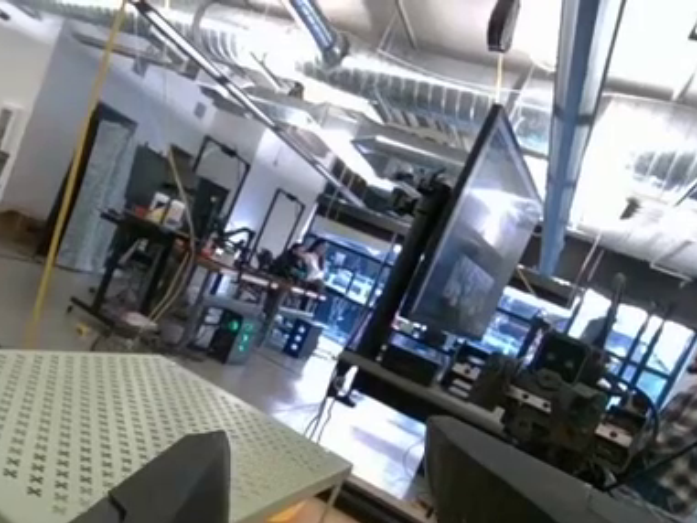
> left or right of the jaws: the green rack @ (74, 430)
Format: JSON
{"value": "left"}
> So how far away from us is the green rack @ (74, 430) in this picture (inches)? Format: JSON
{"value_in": 12.9}
